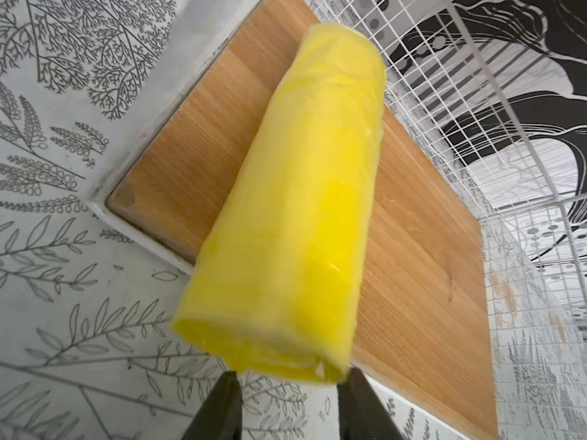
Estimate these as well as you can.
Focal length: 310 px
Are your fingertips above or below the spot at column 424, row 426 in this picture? Above.
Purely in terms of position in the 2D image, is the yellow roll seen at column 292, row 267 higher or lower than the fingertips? Higher.
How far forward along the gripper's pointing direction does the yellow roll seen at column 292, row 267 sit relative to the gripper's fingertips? 0.2 in.
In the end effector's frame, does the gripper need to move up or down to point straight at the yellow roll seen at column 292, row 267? Up.
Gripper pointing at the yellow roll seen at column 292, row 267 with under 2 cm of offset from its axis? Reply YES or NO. NO.
